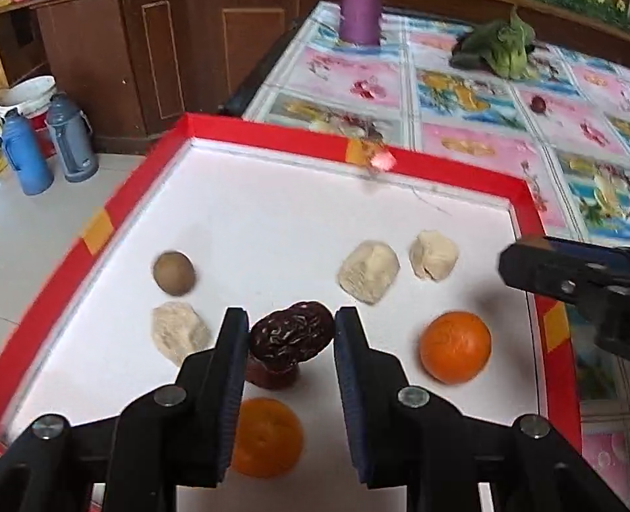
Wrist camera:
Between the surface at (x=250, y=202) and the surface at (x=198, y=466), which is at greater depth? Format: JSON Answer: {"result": "surface at (x=250, y=202)"}
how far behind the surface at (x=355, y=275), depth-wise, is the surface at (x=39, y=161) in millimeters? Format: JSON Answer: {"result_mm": 1109}
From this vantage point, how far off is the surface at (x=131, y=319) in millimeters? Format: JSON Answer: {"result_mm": 197}
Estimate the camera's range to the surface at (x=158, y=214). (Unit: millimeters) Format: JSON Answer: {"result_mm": 249}
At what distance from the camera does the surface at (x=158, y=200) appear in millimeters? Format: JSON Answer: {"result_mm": 259}
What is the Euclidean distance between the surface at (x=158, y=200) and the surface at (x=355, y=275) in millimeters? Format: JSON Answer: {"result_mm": 146}
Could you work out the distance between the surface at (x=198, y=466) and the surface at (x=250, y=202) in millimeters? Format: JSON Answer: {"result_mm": 213}
